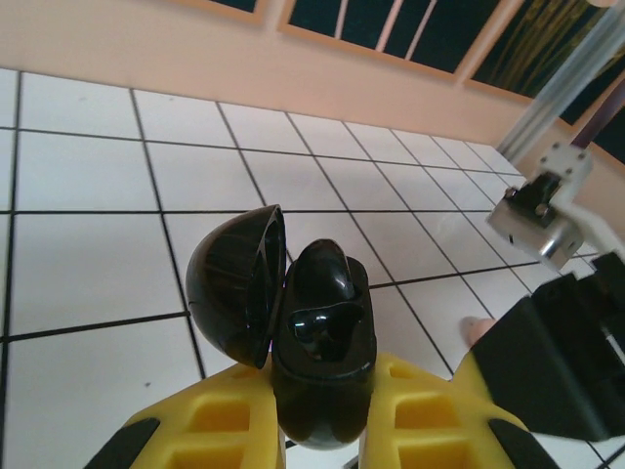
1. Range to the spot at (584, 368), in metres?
Close to 0.15 m.
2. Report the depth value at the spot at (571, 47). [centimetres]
Estimated at 69 cm.
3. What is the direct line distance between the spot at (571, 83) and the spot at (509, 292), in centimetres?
About 52 cm.
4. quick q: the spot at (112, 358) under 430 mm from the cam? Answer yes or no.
yes
